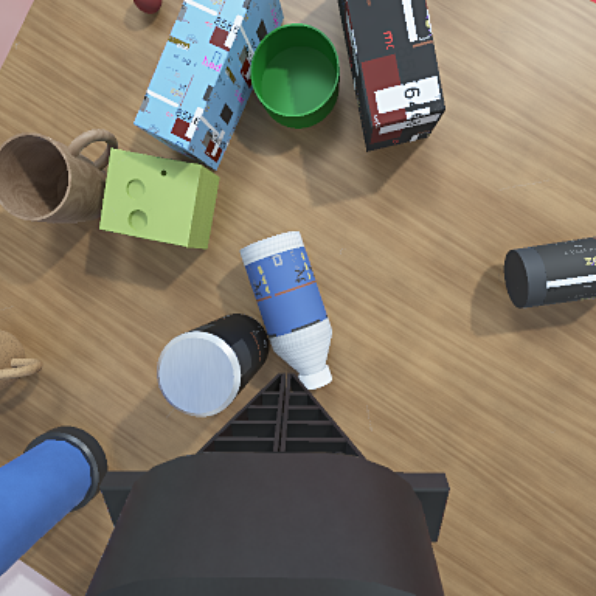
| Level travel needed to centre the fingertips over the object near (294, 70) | 22.0 centimetres |
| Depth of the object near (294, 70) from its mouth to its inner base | 3.4 centimetres |
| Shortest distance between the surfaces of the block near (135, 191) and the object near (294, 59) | 7.7 centimetres |
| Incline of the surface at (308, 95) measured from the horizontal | 0 degrees |
